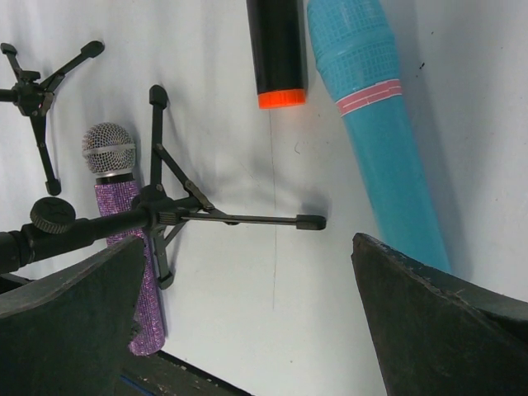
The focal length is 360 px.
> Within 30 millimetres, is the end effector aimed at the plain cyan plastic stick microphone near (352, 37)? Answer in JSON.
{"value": false}
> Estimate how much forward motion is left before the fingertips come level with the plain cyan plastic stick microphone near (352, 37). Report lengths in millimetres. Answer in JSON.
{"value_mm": 104}
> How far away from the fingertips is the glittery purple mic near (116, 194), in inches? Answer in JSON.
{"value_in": 9.3}
